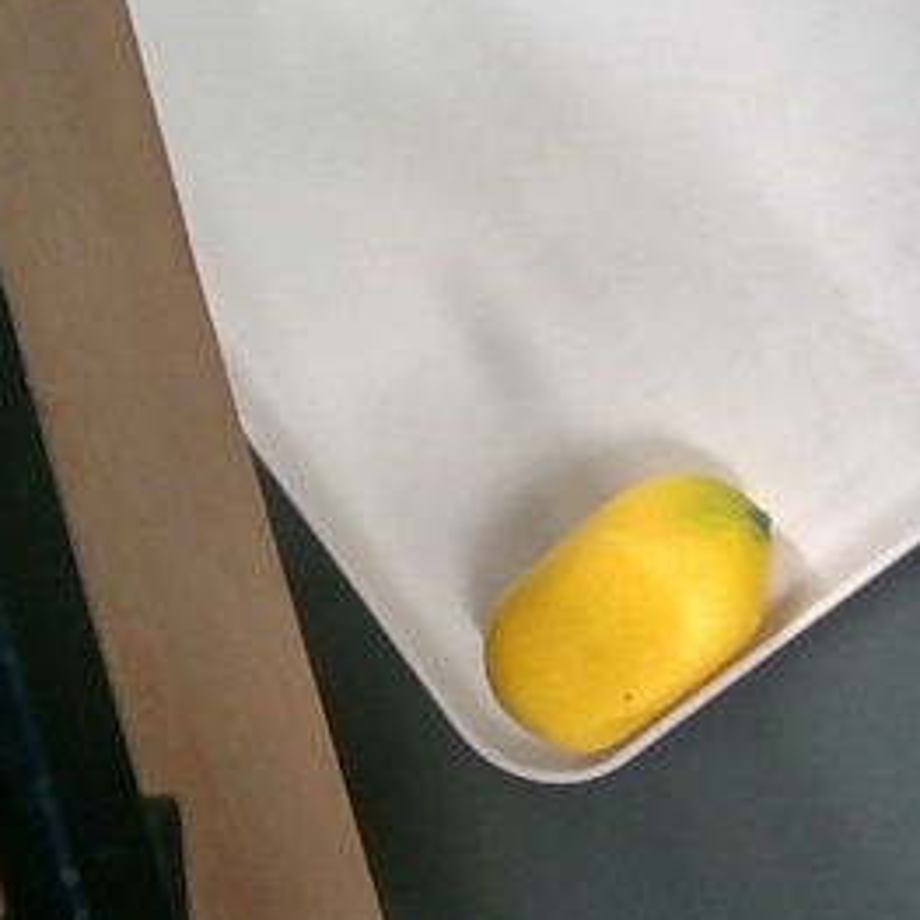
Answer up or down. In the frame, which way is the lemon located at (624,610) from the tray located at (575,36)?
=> down
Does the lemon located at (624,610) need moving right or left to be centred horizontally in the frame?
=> left
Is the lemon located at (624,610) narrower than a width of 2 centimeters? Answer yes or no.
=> no
